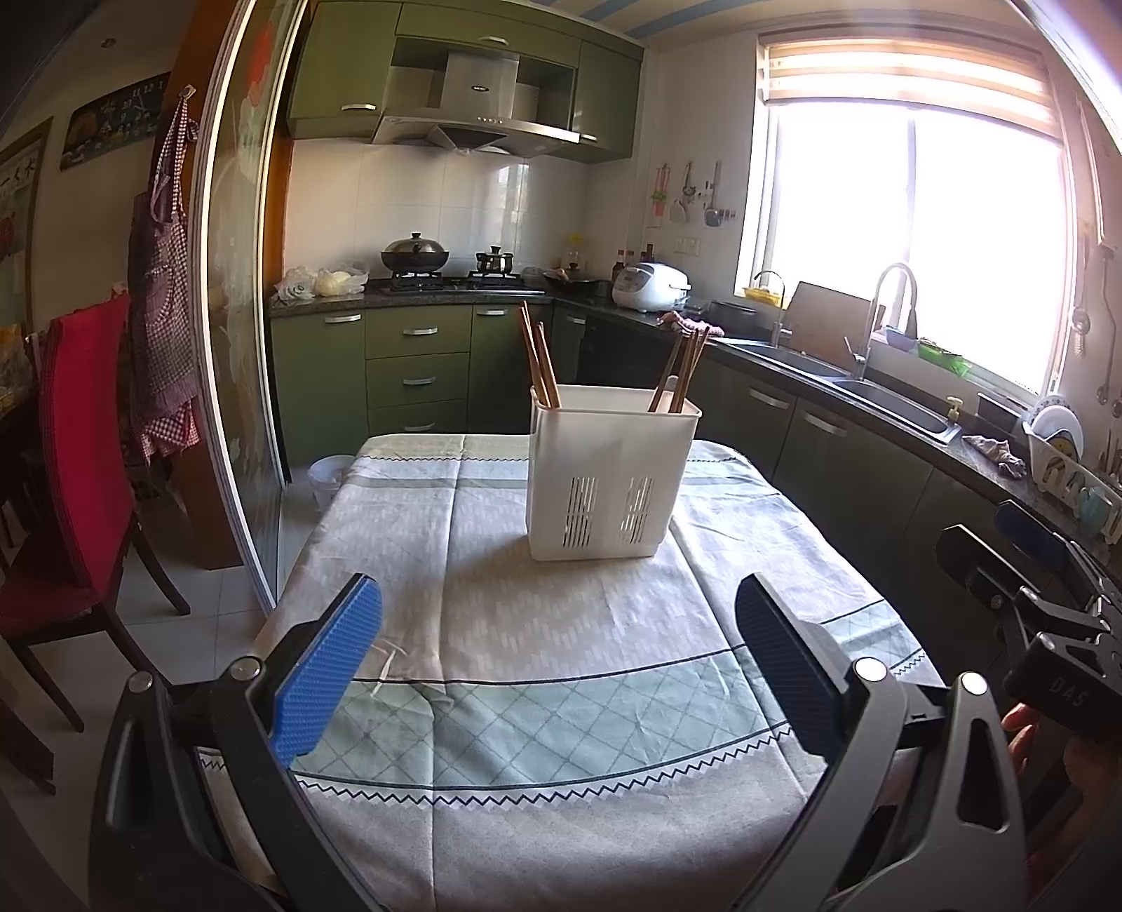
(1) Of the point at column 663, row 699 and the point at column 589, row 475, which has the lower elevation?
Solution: point at column 663, row 699
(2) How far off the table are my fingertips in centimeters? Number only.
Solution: 18.0
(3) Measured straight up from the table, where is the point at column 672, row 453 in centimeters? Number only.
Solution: 12.0
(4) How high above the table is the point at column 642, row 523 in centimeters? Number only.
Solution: 4.5
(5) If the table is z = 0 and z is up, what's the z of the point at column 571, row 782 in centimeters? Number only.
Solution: 0.0
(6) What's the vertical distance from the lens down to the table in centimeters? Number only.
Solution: 27.0
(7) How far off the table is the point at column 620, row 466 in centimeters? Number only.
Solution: 10.7
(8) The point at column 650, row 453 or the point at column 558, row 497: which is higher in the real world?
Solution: point at column 650, row 453
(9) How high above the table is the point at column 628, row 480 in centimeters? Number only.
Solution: 9.4
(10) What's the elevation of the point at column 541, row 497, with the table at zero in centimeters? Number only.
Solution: 7.4
